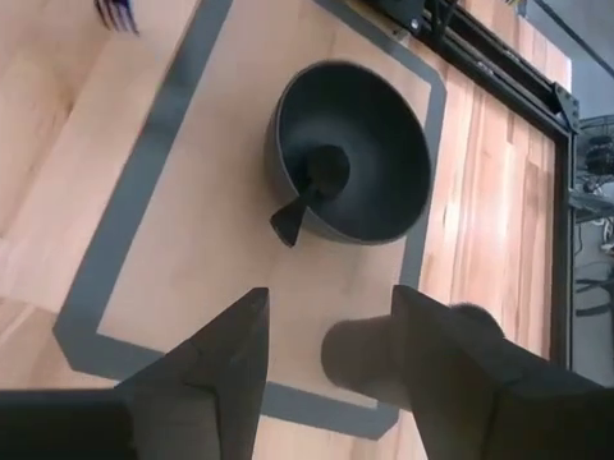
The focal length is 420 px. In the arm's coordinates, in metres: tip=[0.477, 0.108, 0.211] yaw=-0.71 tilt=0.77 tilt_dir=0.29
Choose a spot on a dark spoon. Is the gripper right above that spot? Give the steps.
Dark spoon: at (328, 160)
Going straight down, the gripper lands at: (167, 329)
Error right in the image ≈ 0.125 m
Error up in the image ≈ 0.151 m
Image right, in the arm's axes = (cos(yaw), sin(yaw)) = (cos(-0.71), sin(-0.71)) = (0.758, -0.652)
Image up, in the arm's axes = (-sin(yaw), cos(yaw)) = (0.652, 0.758)
Move = error right × image right + error up × image up = 0.125 × (0.758, -0.652) + 0.151 × (0.652, 0.758) = (0.193, 0.033) m
Target = tip + move = (0.477, 0.108) + (0.193, 0.033) = (0.670, 0.141) m
Distance to move = √(0.193² + 0.033²) = 0.196 m
Lined up (within 0.02 m)? 0.196 ≥ 0.02, so no
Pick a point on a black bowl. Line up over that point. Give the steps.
Black bowl: at (342, 109)
Going straight down, the gripper lands at: (167, 329)
Error right in the image ≈ 0.128 m
Error up in the image ≈ 0.193 m
Image right, in the arm's axes = (cos(yaw), sin(yaw)) = (cos(-0.71), sin(-0.71)) = (0.758, -0.652)
Image up, in the arm's axes = (-sin(yaw), cos(yaw)) = (0.652, 0.758)
Move = error right × image right + error up × image up = 0.128 × (0.758, -0.652) + 0.193 × (0.652, 0.758) = (0.223, 0.063) m
Target = tip + move = (0.477, 0.108) + (0.223, 0.063) = (0.700, 0.171) m
Distance to move = √(0.223² + 0.063²) = 0.232 m
Lined up to begin with (within 0.02 m)? 0.232 ≥ 0.02, so no
